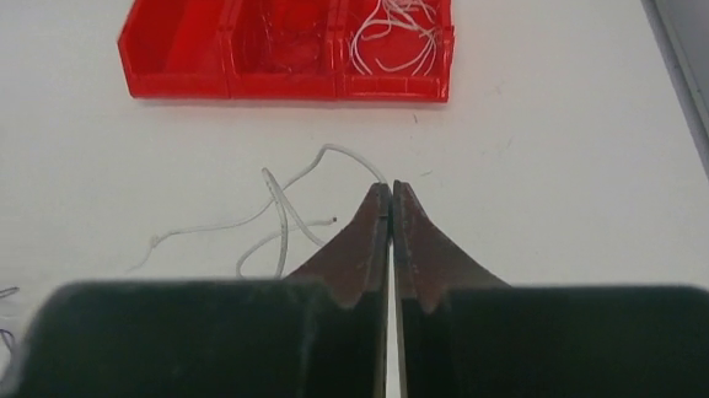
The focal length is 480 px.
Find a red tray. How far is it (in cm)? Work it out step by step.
Pixel: (261, 23)
Edges: (125, 25), (451, 25)
Span in pixels = 451 - 125 = 326 px
Actual span ≈ 36.0 cm
Depth = focal length · actual span / span in pixels = 480 · 36.0 / 326 = 53.0 cm
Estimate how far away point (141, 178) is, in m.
0.523
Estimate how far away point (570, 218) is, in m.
0.471
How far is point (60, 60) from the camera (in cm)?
61.0
